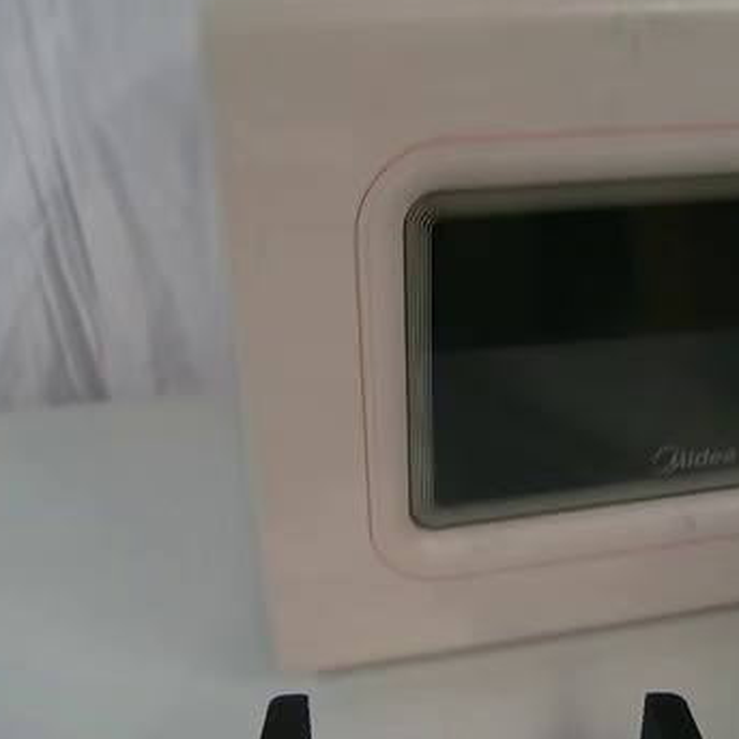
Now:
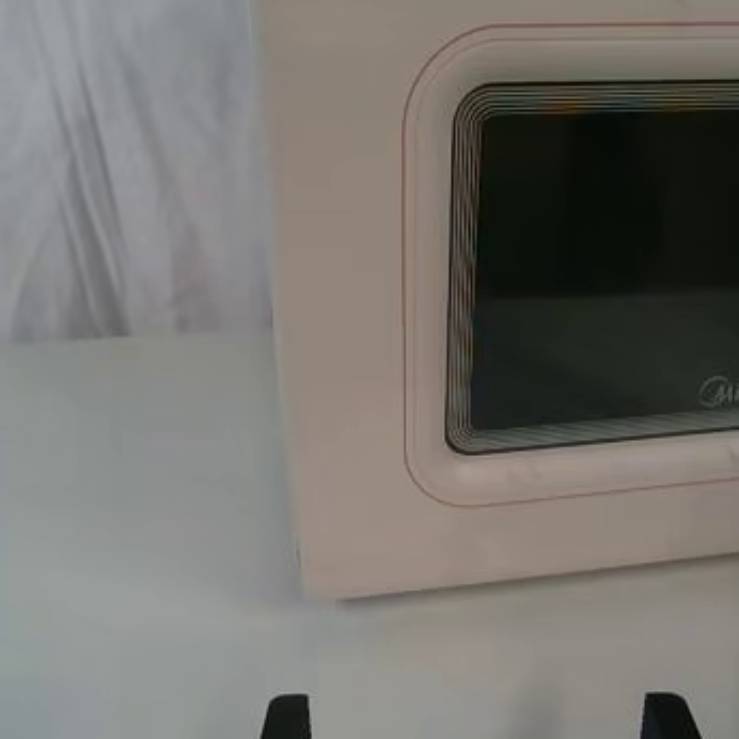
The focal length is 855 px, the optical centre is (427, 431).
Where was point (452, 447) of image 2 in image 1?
[417, 523]
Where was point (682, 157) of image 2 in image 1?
[623, 248]
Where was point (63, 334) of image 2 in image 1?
[42, 398]
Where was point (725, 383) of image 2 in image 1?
[676, 452]
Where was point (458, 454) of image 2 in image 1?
[423, 529]
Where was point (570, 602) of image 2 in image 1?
[540, 664]
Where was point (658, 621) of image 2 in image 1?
[625, 680]
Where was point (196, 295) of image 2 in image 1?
[174, 356]
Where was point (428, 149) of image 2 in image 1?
[381, 252]
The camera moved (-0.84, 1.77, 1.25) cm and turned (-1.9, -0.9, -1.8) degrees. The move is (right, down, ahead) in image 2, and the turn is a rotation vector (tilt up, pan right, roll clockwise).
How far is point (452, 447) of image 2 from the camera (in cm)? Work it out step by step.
Match in image 1: (417, 523)
Lens distortion: small
Corrected for the turn = (417, 523) rotated by (1.9, 0.9, 1.8) degrees = (428, 494)
Parallax in y = 494 - 447 = 47 px
Pixels from centre = 494 - 431 = 63 px
Depth = (focal length · move down - pixels from centre · move ahead) / parallax = (855 · 1.77 - 63 · 1.25) / 47 = (1513.35 - 78.75) / 47 = 1434.6 / 47 = 30.5 cm
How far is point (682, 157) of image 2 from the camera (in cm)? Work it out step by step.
Match in image 1: (623, 248)
Lens distortion: small
Corrected for the turn = (623, 248) rotated by (1.9, 0.9, 1.8) degrees = (645, 224)
Parallax in y = 224 - 157 = 67 px
Pixels from centre = 224 - 431 = -207 px
Depth = (focal length · move down - pixels from centre · move ahead) / parallax = (855 · 1.77 - (-207) · 1.25) / 67 = (1513.35 - (-258.75)) / 67 = 1772.1 / 67 = 26.4 cm
